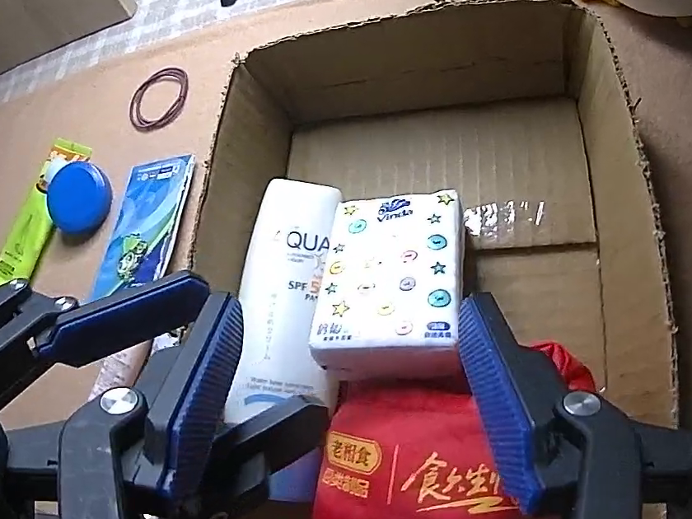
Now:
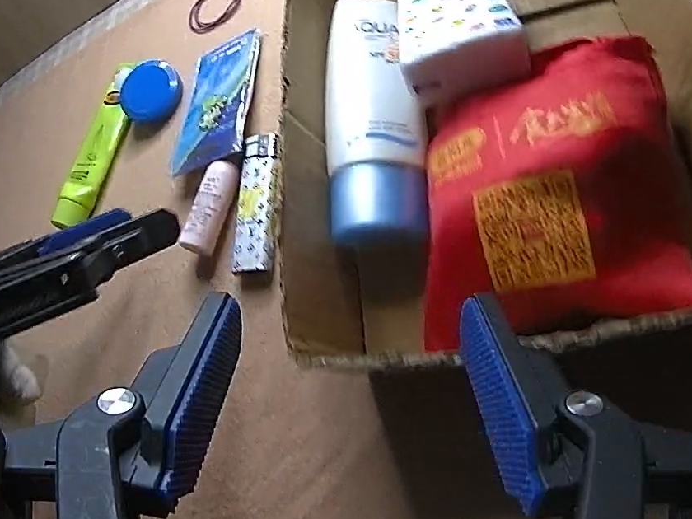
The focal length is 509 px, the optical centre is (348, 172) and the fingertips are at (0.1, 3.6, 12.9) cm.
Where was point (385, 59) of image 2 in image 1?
[305, 293]
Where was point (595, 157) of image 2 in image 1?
out of view
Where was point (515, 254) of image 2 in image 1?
out of view
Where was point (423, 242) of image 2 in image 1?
[306, 514]
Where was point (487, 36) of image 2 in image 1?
[409, 346]
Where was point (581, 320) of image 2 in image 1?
out of view
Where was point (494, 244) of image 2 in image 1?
out of view
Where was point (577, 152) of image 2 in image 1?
out of view
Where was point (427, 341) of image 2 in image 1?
out of view
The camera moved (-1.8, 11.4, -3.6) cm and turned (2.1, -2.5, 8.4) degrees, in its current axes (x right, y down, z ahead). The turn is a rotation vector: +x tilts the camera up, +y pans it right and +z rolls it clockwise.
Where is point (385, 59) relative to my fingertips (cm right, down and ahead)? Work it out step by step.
Same point in image 1: (305, 293)
Lens distortion: small
With the camera's turn undone = (305, 293) rotated by (-2.1, 2.5, -8.4) degrees = (347, 316)
Parallax in y = 316 - 59 = 257 px
Pixels from centre = 316 - 172 = 144 px
Depth = (focal length * move down - pixels from centre * move ahead) / parallax = (509 * 11.4 - 144 * (-3.6)) / 257 = (5802.6 - (-518.4)) / 257 = 6321 / 257 = 24.6 cm
Right of the camera = (x - centre x) * depth / focal length = (385 - 348) * 24.6 / 509 = 1.8 cm
Down from the camera = (y - centre y) * depth / focal length = (59 - 172) * 24.6 / 509 = -5.5 cm
Offset = (right, down, depth) - fingertips = (1.8, -5.5, 24.6) - (0.1, 3.6, 12.9) = (1.7, -9.1, 11.7) cm
Between the fingers? no
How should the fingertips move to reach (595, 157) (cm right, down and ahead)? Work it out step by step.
Same point in image 1: out of view, so can't triangulate
Depth ~ 15.2 cm
Right of the camera ~ 8.0 cm
Down from the camera ~ -0.5 cm
Offset = (right, down, depth) - fingertips = (8.0, -0.5, 15.2) - (0.1, 3.6, 12.9) = (7.9, -4.1, 2.3) cm
Between the fingers? no
